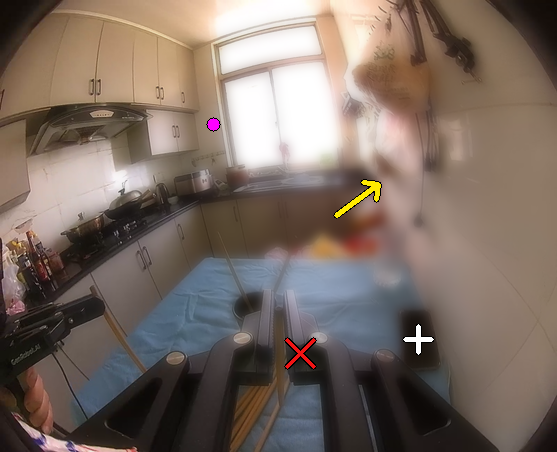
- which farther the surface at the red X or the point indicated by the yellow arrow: The point indicated by the yellow arrow
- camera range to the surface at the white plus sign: 0.31 m
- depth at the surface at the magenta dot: 1.97 m
